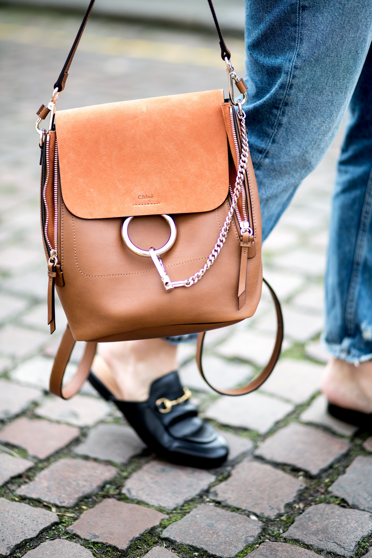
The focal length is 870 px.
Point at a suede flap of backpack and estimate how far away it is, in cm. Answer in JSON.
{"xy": [144, 156], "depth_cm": 115.6}
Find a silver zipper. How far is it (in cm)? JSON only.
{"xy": [245, 217], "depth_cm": 116.7}
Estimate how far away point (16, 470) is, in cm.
131.6
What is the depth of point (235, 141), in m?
1.163
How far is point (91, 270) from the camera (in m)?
1.150
